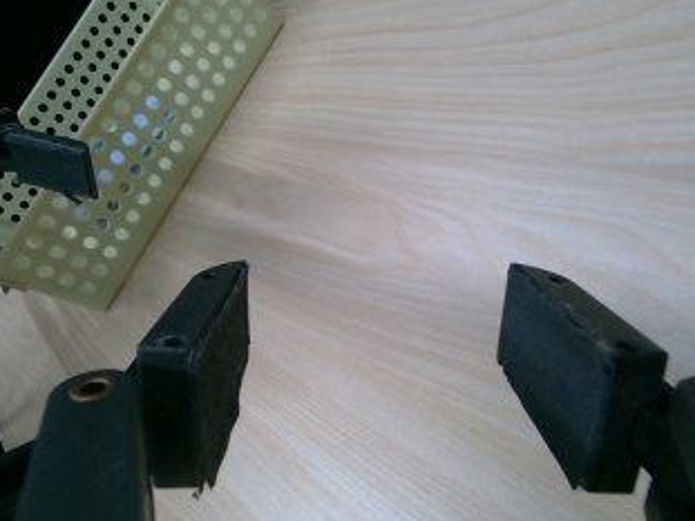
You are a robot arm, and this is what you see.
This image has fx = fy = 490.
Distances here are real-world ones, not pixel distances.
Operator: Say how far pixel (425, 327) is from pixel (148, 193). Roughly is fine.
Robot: 242 millimetres.
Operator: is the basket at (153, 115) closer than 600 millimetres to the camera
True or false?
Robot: True.
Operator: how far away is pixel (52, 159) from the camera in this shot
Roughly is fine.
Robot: 199 millimetres.
